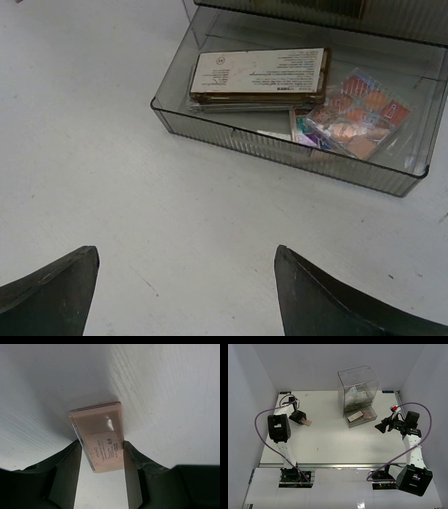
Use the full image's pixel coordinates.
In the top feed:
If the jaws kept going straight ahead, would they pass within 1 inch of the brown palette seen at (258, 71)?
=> No
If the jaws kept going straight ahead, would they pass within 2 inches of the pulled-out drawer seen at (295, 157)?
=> No
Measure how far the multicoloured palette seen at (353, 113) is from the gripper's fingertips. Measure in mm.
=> Roughly 248 millimetres
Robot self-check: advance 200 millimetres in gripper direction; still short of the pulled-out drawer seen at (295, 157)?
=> No
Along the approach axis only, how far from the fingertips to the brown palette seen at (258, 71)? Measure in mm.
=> Roughly 239 millimetres
